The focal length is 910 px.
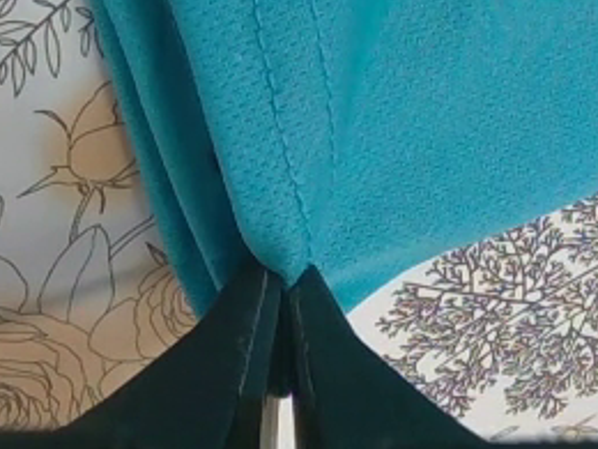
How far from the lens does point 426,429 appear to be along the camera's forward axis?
0.265 ft

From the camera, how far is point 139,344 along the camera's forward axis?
16.7 cm

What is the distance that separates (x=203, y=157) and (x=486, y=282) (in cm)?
8.1

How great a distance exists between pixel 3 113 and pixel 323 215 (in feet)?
0.179

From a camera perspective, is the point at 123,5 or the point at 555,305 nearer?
the point at 123,5

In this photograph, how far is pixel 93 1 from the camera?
0.130 m

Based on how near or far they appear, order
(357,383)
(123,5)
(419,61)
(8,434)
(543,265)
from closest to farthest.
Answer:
(8,434) → (357,383) → (123,5) → (419,61) → (543,265)

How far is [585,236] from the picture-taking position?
0.201 meters

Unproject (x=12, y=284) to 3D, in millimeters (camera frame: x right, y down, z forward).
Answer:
(-47, 10, 150)

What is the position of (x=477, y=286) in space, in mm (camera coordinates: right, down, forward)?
(38, 13, 195)

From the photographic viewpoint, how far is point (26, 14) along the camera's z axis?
0.127 meters

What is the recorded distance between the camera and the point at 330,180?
152mm

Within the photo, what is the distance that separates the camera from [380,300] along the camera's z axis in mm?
186

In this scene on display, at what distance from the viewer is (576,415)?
236 millimetres

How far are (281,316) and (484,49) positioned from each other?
6.7cm

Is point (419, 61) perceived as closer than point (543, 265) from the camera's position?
Yes

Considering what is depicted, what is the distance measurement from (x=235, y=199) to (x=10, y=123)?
1.41 inches

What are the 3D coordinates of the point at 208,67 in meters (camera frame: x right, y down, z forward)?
(-0.013, -0.022, 0.127)

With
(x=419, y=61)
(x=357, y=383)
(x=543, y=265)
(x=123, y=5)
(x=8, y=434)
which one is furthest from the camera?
(x=543, y=265)

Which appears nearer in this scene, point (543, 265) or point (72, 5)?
point (72, 5)

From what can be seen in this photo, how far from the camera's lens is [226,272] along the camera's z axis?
14.9 centimetres

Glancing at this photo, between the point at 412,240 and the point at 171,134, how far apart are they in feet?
0.176

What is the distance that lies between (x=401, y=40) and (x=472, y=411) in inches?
4.08
